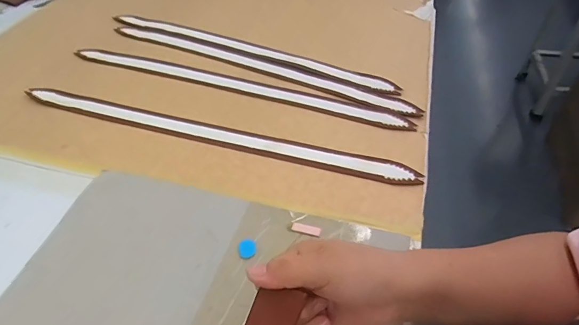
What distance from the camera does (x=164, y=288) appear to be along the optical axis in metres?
0.368

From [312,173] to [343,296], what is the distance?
20.5 centimetres

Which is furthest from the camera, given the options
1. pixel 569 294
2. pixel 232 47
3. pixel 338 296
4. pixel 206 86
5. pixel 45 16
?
pixel 45 16

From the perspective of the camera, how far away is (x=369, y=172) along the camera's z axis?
1.504 feet

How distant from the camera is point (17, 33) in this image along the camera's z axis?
0.718 m

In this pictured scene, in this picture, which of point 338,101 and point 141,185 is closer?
point 141,185

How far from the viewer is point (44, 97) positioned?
1.908 feet

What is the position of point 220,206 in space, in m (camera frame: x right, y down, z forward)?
(-0.075, 0.048, 0.431)

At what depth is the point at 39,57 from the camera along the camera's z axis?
66.9cm

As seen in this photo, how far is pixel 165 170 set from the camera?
48.4 centimetres

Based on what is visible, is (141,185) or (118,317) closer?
(118,317)

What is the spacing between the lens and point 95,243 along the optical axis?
15.73 inches

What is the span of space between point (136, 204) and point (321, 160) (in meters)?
0.216

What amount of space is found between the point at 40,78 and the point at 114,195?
324 mm

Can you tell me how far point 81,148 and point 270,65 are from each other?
0.988ft

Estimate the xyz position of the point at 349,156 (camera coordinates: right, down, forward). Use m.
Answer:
(0.073, -0.007, 0.477)

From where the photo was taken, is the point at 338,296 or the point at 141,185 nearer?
the point at 338,296

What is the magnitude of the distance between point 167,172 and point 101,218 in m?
0.095

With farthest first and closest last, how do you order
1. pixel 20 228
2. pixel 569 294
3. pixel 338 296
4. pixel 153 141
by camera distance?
1. pixel 153 141
2. pixel 20 228
3. pixel 569 294
4. pixel 338 296

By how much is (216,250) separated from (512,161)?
1.898 metres

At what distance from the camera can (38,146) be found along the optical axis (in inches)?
20.18

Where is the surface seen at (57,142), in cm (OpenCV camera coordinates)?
(-30.6, -2.6, 51.8)

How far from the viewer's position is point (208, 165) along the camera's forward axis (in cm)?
48.0
